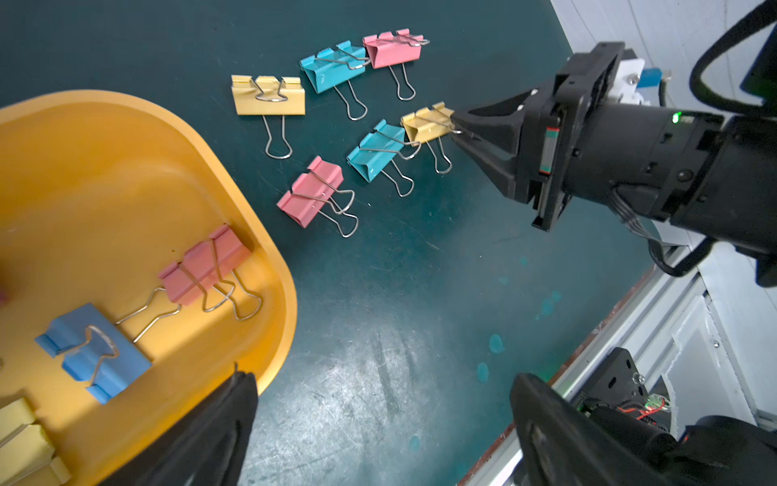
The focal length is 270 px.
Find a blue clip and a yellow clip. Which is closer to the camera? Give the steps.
Blue clip: pixel (103, 358), depth ≈ 15.7 cm
Yellow clip: pixel (263, 96), depth ≈ 19.5 cm
Depths: 15.7 < 19.5
Answer: blue clip
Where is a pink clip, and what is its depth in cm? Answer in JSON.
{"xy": [392, 49], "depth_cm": 24.3}
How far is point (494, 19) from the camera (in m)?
0.307
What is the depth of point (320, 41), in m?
0.234
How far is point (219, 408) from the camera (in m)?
0.078
